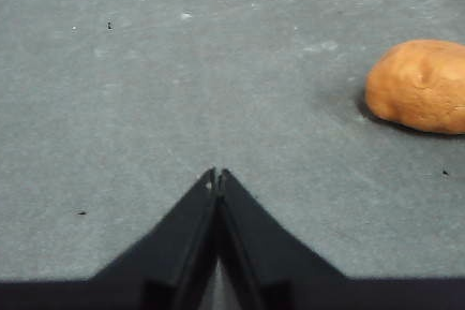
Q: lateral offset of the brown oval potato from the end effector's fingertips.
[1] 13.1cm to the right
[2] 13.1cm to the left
1
